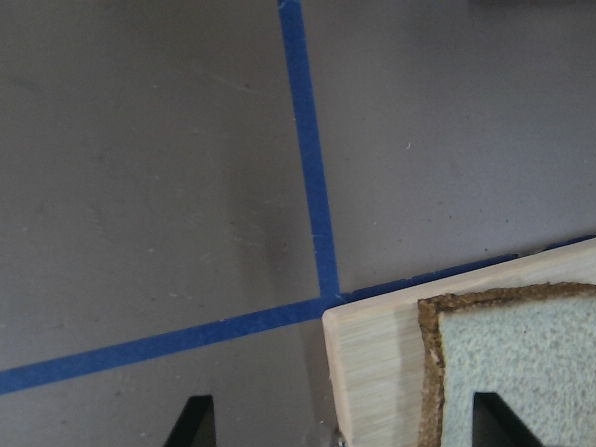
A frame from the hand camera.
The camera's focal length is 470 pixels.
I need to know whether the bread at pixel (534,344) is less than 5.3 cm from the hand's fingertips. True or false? False
